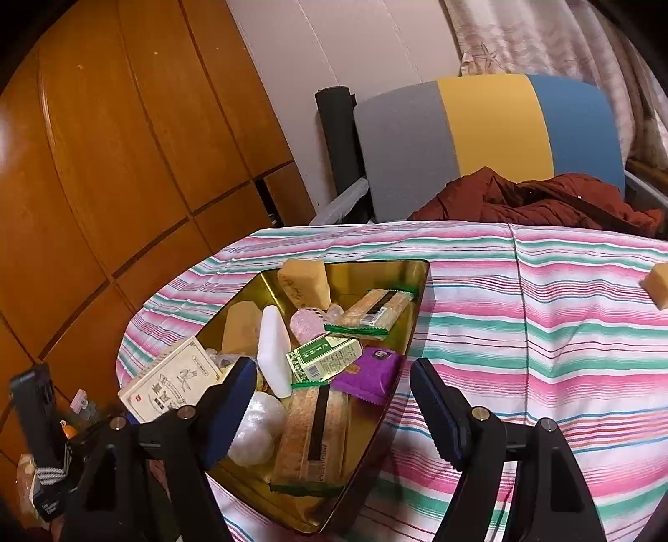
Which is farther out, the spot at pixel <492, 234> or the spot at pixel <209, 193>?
The spot at pixel <209, 193>
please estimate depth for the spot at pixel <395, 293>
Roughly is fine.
11 in
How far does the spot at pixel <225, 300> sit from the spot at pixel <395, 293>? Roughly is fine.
14 in
